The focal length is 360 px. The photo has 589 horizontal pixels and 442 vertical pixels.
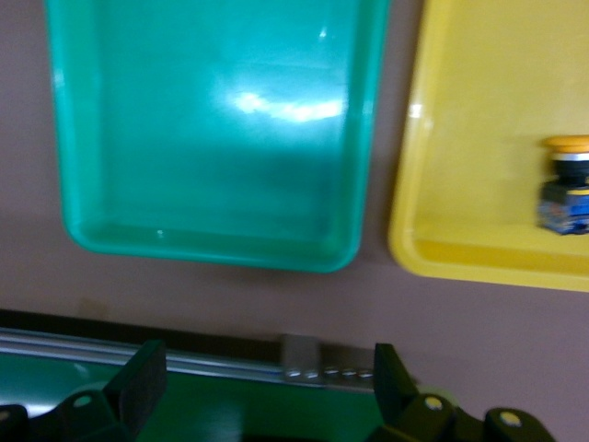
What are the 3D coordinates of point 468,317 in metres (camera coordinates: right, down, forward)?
(0.165, 0.091, 0.339)

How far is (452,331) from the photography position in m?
0.344

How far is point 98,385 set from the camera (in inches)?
11.14

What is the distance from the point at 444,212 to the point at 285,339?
18.8cm

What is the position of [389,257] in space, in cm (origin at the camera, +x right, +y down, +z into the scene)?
(8.5, 3.2, 32.6)

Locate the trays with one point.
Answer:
(267,212)

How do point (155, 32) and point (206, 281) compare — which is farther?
point (206, 281)

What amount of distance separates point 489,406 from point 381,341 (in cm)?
13.8

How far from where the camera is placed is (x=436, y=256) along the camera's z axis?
0.309m

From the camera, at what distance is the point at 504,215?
1.032 ft

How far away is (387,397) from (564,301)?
30.4 cm

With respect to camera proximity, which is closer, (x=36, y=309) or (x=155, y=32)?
(x=155, y=32)

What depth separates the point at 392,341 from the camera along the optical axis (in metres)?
0.347

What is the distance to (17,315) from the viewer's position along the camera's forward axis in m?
0.350

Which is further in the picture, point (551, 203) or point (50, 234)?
point (50, 234)

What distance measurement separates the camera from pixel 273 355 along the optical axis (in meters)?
0.353

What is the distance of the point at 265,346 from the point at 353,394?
10.3 cm

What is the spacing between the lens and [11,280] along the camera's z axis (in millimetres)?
341
